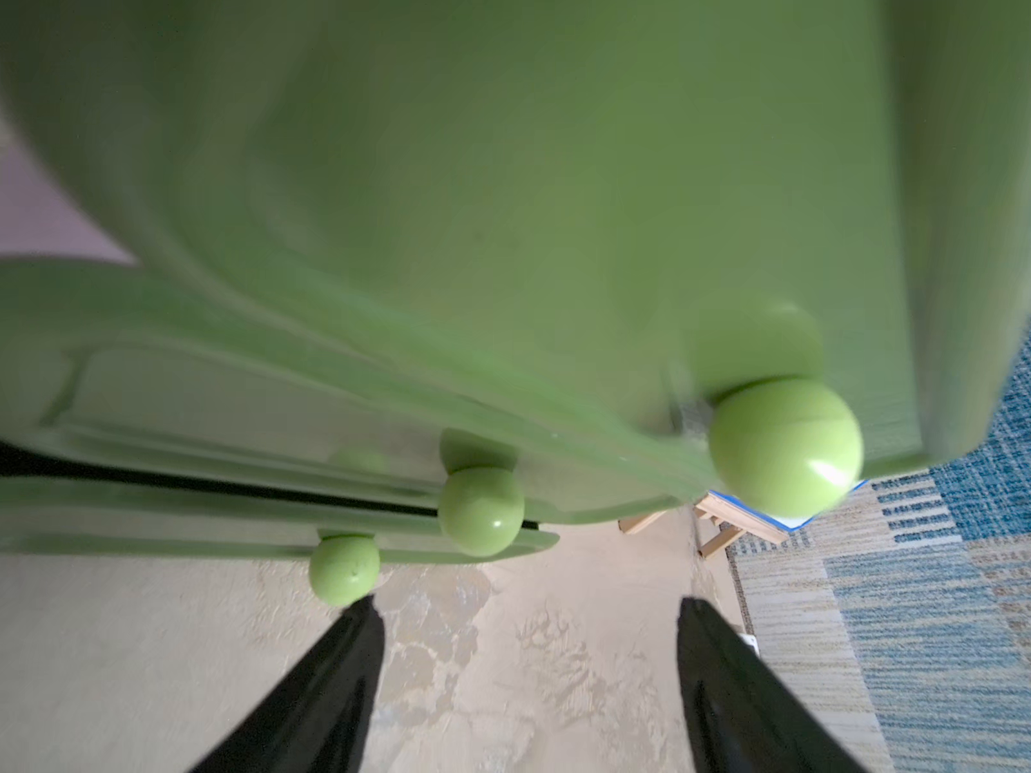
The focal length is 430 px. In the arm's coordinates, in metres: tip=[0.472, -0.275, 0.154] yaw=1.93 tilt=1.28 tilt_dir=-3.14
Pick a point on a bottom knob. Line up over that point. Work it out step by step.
Bottom knob: at (343, 569)
Where the gripper would land: (274, 663)
Error right in the picture ~ -0.008 m (measured parallel to the ground, though from here the point appears right of the landing spot)
Error up in the picture ~ 0.021 m
Picture right, in the arm's axes = (cos(yaw), sin(yaw)) = (cos(1.93), sin(1.93)) = (-0.352, 0.936)
Picture up, in the arm's axes = (-sin(yaw), cos(yaw)) = (-0.936, -0.352)
Move = error right * picture right + error up * picture up = -0.008 * (-0.352, 0.936) + 0.021 * (-0.936, -0.352) = (-0.017, -0.015) m
Target = tip + move = (0.472, -0.275) + (-0.017, -0.015) = (0.455, -0.290) m
Length of the move = sqrt((-0.017)**2 + (-0.015)**2) = 0.023 m
Lined up already (within 0.02 m)? 0.023 >= 0.02, so no
